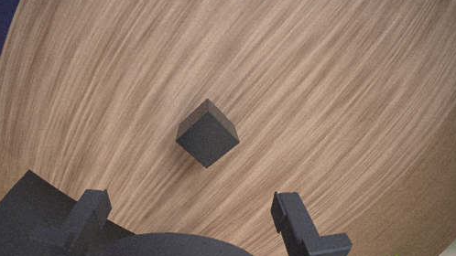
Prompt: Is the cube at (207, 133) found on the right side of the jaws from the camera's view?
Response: Yep.

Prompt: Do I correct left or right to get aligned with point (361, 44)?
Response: Right.

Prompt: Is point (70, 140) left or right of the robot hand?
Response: Left.

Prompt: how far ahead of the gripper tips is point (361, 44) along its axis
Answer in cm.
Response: Around 13.0 centimetres.

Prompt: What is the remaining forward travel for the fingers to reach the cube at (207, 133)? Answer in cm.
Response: Around 8.8 centimetres.

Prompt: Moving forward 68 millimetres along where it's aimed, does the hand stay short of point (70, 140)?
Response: Yep.

